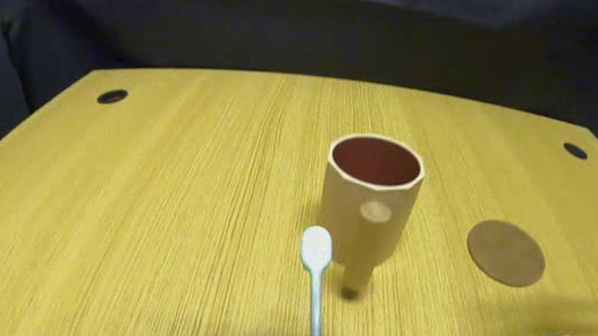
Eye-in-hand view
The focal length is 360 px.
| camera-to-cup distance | 0.29 m |
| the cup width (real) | 0.06 m |
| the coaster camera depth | 0.32 m |
